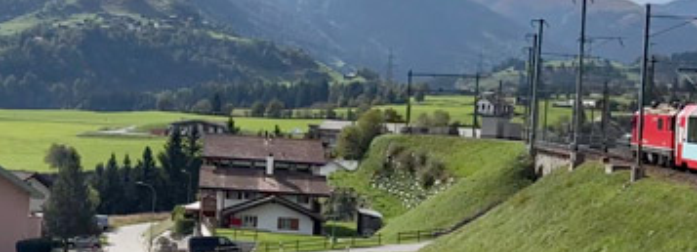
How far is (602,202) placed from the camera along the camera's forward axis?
41600mm

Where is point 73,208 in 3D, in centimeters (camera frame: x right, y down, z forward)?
(-1964, 585, 7731)

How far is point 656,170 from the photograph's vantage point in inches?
1823

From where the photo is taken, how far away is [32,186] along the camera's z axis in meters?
76.9

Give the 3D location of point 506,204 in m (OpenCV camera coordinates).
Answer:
(7.61, 3.75, 53.20)

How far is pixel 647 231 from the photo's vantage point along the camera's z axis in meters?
34.3

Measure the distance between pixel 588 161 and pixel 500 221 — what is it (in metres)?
6.68

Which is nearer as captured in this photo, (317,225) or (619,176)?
(619,176)

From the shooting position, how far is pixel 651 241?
33.0 metres

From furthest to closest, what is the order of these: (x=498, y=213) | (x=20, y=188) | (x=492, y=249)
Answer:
(x=20, y=188) > (x=498, y=213) > (x=492, y=249)

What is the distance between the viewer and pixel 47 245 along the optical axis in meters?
71.2

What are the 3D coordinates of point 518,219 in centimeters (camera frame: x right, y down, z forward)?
(711, 392, 4632)

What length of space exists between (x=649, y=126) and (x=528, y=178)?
8651mm

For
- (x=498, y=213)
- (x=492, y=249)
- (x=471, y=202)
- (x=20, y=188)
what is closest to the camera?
(x=492, y=249)

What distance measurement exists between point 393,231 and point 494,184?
21.2ft

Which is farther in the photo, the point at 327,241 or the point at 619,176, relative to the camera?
the point at 327,241

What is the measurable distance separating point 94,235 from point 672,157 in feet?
145

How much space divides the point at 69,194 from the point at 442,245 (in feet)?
122

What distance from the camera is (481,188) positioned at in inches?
2533

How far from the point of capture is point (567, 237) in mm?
38232

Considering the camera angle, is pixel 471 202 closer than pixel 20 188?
Yes

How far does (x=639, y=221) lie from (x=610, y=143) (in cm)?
3179

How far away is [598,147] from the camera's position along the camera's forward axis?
220 ft
